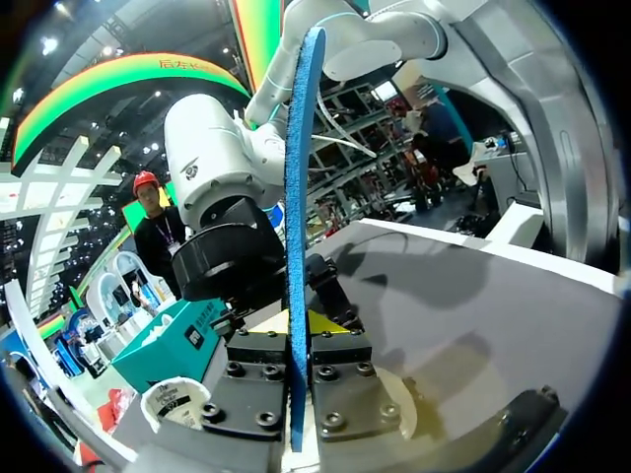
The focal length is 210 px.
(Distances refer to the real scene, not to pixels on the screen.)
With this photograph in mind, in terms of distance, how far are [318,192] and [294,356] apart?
2215mm

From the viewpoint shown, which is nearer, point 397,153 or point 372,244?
point 372,244

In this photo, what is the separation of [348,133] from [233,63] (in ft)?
14.953

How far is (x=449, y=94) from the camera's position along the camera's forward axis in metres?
0.706

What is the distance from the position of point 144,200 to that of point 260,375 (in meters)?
1.436

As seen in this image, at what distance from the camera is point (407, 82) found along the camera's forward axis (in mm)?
4539

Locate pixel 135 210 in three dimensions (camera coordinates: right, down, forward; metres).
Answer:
(-5.587, -0.818, 5.012)

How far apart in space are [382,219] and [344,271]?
226.7 cm

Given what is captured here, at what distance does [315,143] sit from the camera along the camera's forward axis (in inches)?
83.35

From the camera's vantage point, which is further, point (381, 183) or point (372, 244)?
point (381, 183)

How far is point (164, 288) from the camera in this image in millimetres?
5075

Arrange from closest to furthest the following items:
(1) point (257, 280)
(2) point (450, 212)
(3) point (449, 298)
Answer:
(1) point (257, 280), (3) point (449, 298), (2) point (450, 212)

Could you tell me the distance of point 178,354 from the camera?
0.335 m

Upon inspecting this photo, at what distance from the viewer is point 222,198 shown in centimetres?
18.0

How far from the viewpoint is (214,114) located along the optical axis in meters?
0.201

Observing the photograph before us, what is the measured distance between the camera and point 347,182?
238.0 cm

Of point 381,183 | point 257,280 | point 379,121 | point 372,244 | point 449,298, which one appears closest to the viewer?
point 257,280

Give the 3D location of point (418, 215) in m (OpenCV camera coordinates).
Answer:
(1.439, -0.265, 2.450)

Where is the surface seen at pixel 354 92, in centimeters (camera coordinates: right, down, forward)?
(55.7, -173.1, 204.1)

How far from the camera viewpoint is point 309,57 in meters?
0.065

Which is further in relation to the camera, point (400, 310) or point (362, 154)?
point (362, 154)

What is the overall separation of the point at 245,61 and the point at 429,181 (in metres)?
4.793

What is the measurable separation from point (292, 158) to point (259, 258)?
0.244 feet
